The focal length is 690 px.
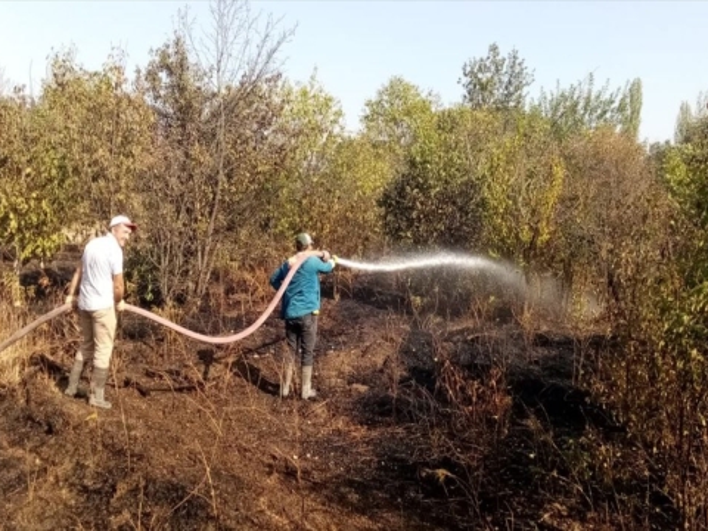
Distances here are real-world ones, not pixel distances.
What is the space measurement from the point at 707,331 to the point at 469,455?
2.61 metres

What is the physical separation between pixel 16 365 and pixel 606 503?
5.35 meters

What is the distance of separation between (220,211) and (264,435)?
4.30 m

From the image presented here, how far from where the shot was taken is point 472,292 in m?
11.7

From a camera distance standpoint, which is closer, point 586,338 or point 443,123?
point 586,338

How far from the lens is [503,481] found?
5.37 meters

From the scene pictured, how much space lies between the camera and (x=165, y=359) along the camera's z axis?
7.98 m

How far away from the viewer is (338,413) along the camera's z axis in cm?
712

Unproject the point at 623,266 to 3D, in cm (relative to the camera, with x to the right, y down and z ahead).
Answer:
(182, 0, 457)

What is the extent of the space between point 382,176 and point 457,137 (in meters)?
3.00

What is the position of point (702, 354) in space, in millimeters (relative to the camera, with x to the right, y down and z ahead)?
(1849, 473, 3575)

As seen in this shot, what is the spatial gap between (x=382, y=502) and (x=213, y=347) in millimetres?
3995

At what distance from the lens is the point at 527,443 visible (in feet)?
19.7

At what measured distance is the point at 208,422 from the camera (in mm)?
6428

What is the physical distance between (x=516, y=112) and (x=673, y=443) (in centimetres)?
1944

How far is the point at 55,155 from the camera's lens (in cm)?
914

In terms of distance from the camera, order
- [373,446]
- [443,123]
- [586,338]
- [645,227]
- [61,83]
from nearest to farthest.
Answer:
[645,227] → [373,446] → [586,338] → [61,83] → [443,123]

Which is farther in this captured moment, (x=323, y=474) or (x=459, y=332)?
(x=459, y=332)

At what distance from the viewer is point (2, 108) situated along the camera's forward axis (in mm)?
9361

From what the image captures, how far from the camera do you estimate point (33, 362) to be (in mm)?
6997

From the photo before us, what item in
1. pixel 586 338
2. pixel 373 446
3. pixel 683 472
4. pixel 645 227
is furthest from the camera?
pixel 586 338

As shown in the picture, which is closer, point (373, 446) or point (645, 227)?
point (645, 227)

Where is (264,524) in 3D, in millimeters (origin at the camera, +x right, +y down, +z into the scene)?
(-595, 1731, 4624)
